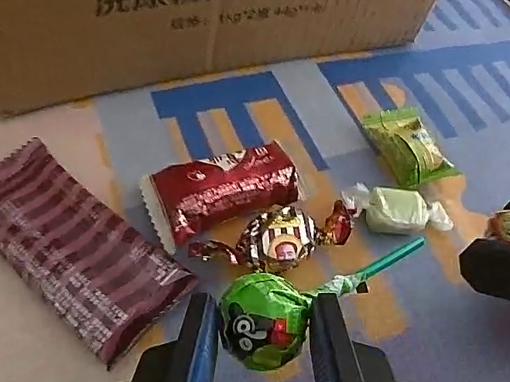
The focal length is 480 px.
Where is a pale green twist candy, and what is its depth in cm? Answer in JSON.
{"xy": [397, 208], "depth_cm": 18.6}
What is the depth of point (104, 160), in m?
0.19
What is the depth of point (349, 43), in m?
0.24
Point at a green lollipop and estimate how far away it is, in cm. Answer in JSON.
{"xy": [265, 332], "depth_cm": 11.1}
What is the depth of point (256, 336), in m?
0.11
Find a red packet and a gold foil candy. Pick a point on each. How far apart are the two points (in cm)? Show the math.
Red packet: pixel (227, 189), depth ≈ 17.0 cm
Gold foil candy: pixel (281, 243), depth ≈ 16.2 cm
Gap in the image plane ≈ 2.7 cm
Depth gap = 17.0 − 16.2 = 0.8 cm
Straight-line distance = √(gap in the image plane² + depth gap²) = √(2.7² + 0.8²) = 2.8 cm
